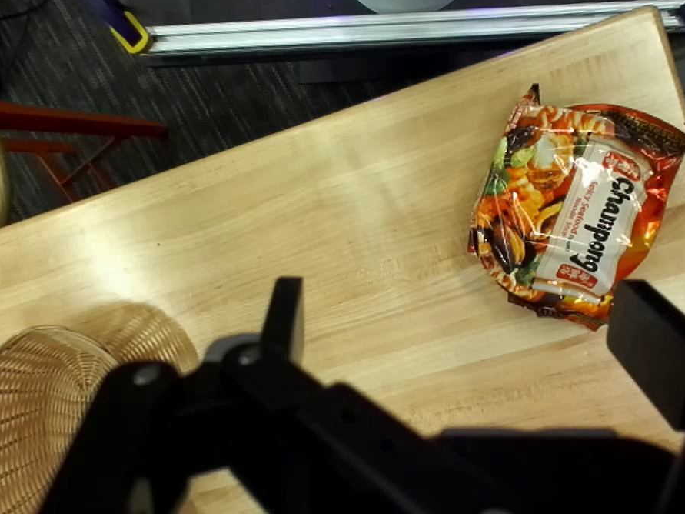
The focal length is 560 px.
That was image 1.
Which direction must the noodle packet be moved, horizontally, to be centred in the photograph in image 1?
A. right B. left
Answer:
B. left
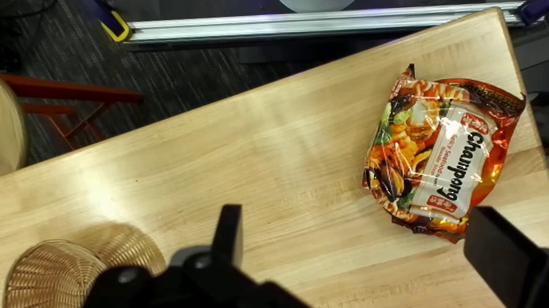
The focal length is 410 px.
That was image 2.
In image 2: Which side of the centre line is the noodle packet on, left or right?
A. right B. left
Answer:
A. right
